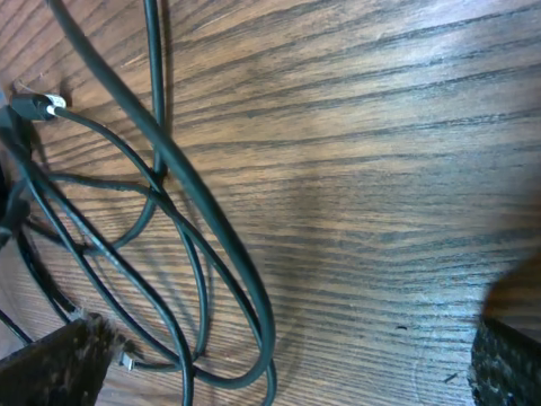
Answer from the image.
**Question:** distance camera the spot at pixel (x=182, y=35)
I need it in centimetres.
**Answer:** 12.4 centimetres

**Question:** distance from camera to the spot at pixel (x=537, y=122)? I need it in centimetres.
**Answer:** 7.5 centimetres

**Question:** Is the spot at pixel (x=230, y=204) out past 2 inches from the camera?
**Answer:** yes

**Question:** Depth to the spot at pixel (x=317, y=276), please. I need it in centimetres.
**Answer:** 12.3 centimetres

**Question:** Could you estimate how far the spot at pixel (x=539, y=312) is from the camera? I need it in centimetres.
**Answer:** 8.7 centimetres

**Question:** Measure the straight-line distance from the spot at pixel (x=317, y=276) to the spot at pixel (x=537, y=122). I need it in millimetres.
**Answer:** 77 millimetres

